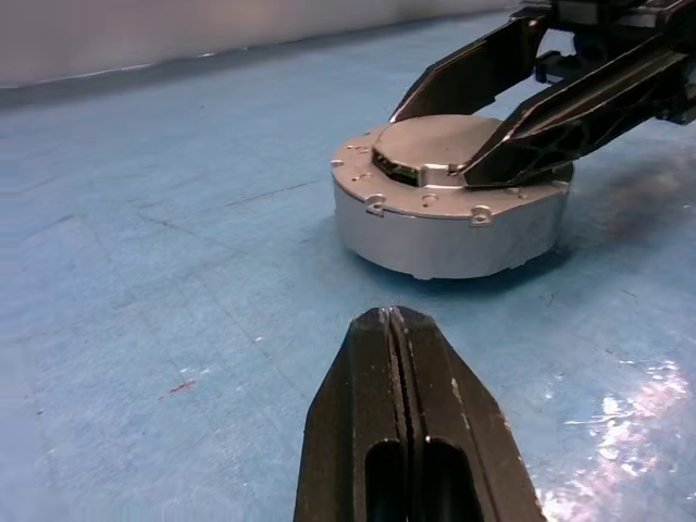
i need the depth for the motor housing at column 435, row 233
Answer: About 14.1 centimeters.
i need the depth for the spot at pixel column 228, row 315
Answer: About 16.2 centimeters.
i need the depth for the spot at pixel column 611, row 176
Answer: About 24.0 centimeters.
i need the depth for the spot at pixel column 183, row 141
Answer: About 31.7 centimeters.
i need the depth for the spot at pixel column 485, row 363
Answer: About 13.6 centimeters.
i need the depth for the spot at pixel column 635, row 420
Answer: About 11.9 centimeters.
